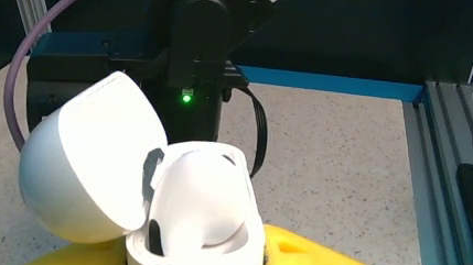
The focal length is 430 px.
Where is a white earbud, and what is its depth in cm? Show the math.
Position in the image: (200, 199)
Edge pixels: (150, 219), (245, 183)
Size in pixels = sqrt((245 - 150)^2 + (219 - 183)^2) = 102 px
True size: about 1.6 cm
Distance = focal length * true size / size in pixels = 430 * 1.6 / 102 = 6.7 cm
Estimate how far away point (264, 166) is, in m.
0.54
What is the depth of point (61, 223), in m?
0.06
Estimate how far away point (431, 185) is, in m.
0.51
